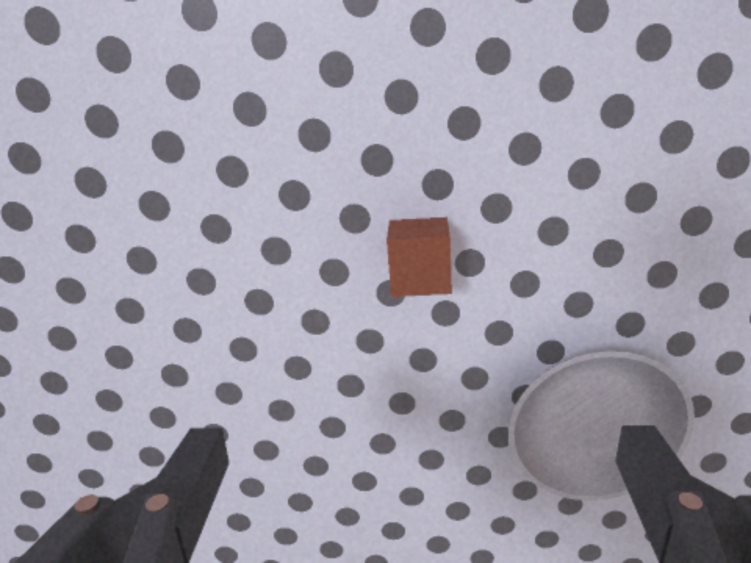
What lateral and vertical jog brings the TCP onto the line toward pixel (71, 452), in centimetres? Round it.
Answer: 19 to the left, 12 down
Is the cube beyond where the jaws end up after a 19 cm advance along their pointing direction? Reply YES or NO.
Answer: NO
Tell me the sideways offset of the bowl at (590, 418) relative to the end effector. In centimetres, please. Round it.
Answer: 9 to the right
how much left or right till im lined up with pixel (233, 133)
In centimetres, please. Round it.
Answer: 8 to the left
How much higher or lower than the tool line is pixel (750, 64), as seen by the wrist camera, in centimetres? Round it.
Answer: 8 up
